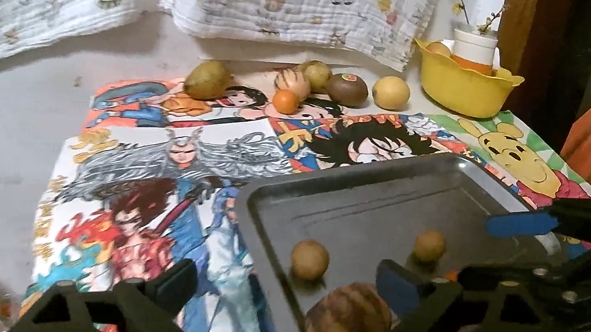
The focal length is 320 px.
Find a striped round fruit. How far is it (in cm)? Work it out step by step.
Position in the image: (289, 79)
Edge pixels: (277, 74), (310, 91)
Size in the image = sqrt((310 - 277)^2 + (91 - 74)^2) = 37 px
Physical size ≈ 5.4 cm
Distance from the camera = focal length * physical size / size in the image = 320 * 5.4 / 37 = 46.7 cm
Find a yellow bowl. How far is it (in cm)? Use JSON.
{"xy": [465, 91], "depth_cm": 46.6}
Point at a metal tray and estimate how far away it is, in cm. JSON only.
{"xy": [366, 212], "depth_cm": 29.0}
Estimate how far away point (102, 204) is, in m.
0.24
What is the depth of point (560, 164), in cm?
42.2
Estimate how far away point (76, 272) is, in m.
0.20
